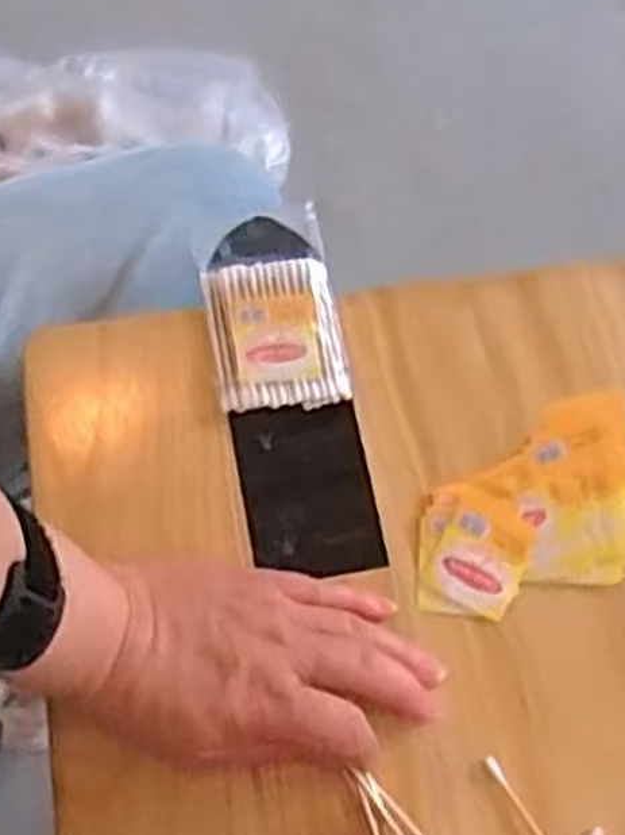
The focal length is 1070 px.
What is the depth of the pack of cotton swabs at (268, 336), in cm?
52.8
